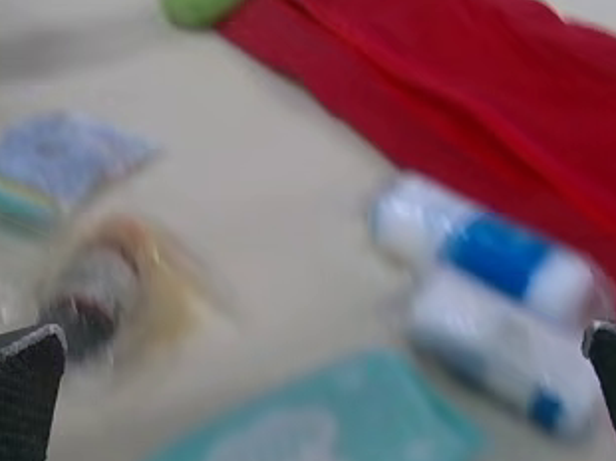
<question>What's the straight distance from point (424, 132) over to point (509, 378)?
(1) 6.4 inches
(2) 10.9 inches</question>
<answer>1</answer>
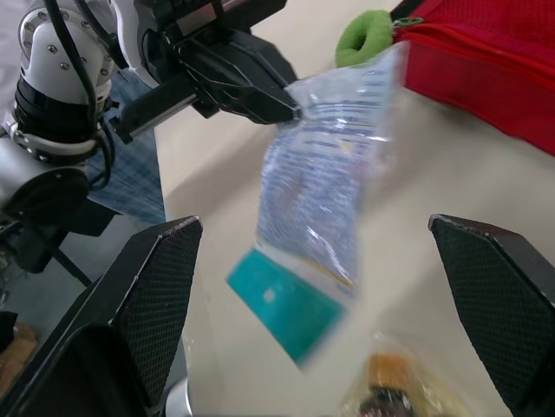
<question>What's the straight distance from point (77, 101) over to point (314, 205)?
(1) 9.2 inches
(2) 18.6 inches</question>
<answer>1</answer>
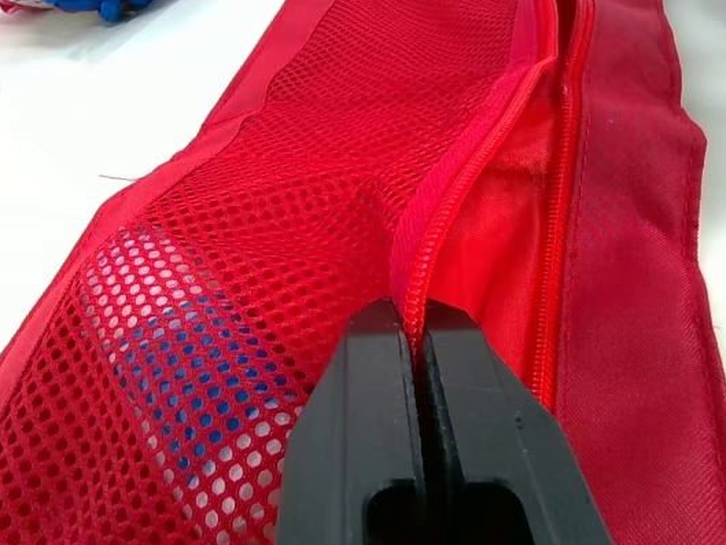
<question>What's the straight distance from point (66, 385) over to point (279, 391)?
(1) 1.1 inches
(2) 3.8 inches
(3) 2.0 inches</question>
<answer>3</answer>
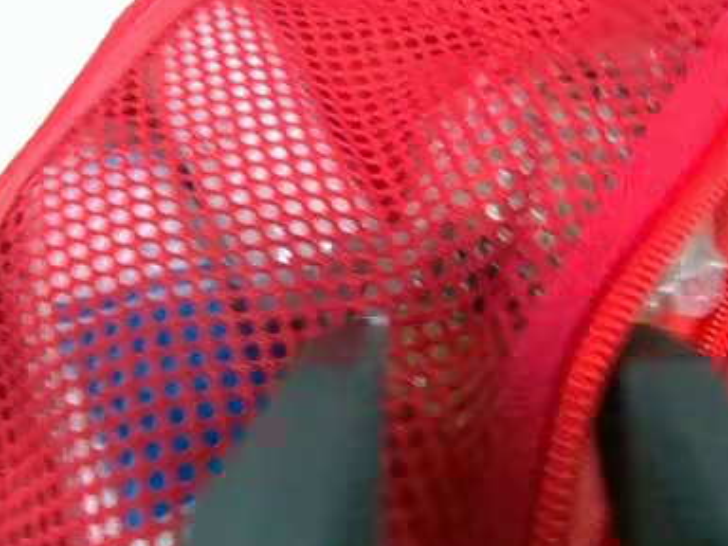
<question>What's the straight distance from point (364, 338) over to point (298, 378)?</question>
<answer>0.5 inches.</answer>
